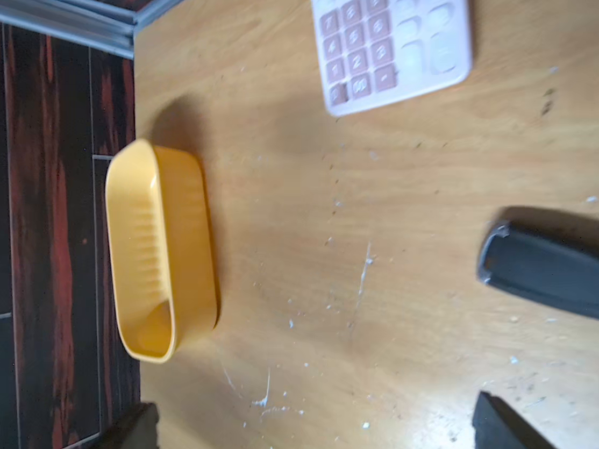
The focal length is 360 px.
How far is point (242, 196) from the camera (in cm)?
40.6
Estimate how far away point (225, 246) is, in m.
0.43
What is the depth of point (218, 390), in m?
0.45
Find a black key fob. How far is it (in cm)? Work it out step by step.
Pixel: (550, 271)
Opposite edges: (549, 305), (568, 241)
Apparent size = sqrt((568 - 549)**2 + (305 - 241)**2) = 67 px
Physical size ~ 3.4 cm
Distance from the camera = focal length * physical size / apparent size = 360 * 3.4 / 67 = 18.3 cm
